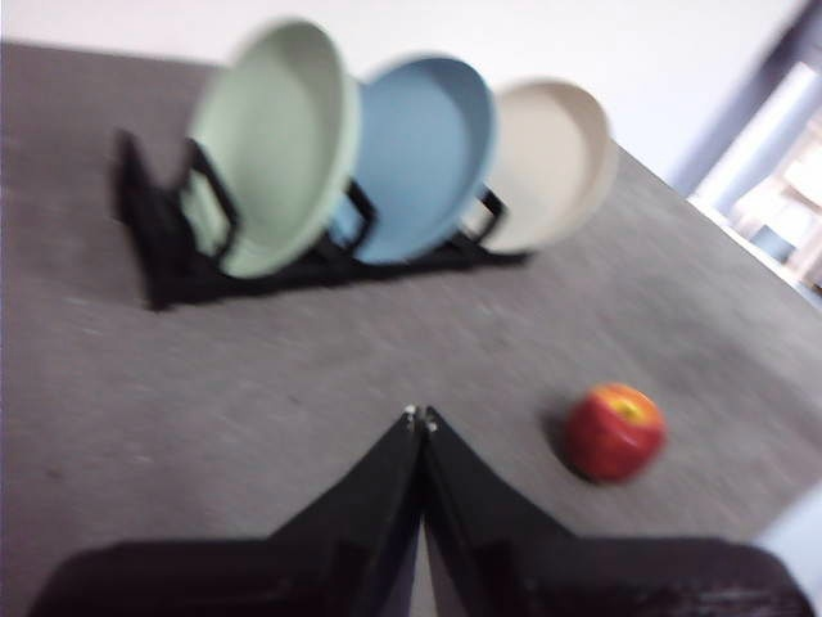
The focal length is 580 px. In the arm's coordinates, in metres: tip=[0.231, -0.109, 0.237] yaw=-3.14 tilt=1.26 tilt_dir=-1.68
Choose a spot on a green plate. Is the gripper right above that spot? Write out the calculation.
Green plate: pixel (272, 140)
Where the gripper would land: below the picture
Error right in the picture: about -0.083 m
Error up in the picture: about 0.367 m
Picture right, in the arm's axes = (cos(yaw), sin(yaw)) = (cos(-3.14), sin(-3.14)) = (-1.000, -0.002)
Picture up, in the arm's axes = (-sin(yaw), cos(yaw)) = (0.002, -1.000)
Move = error right * picture right + error up * picture up = -0.083 * (-1.000, -0.002) + 0.367 * (0.002, -1.000) = (0.084, -0.367) m
New position = tip + move = (0.231, -0.109) + (0.084, -0.367) = (0.315, -0.476) m
Distance to move = sqrt(0.084^2 + (-0.367)^2) = 0.376 m
Lined up (within 0.02 m)? 0.376 >= 0.02, so no
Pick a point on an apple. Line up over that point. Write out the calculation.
Apple: pixel (613, 431)
Where the gripper would land: below the picture
Error right in the picture: about 0.205 m
Error up in the picture: about 0.184 m
Picture right, in the arm's axes = (cos(yaw), sin(yaw)) = (cos(-3.14), sin(-3.14)) = (-1.000, -0.002)
Picture up, in the arm's axes = (-sin(yaw), cos(yaw)) = (0.002, -1.000)
Move = error right * picture right + error up * picture up = 0.205 * (-1.000, -0.002) + 0.184 * (0.002, -1.000) = (-0.205, -0.184) m
New position = tip + move = (0.231, -0.109) + (-0.205, -0.184) = (0.026, -0.293) m
Distance to move = sqrt((-0.205)^2 + (-0.184)^2) = 0.275 m
Lined up already (within 0.02 m)? 0.275 >= 0.02, so no
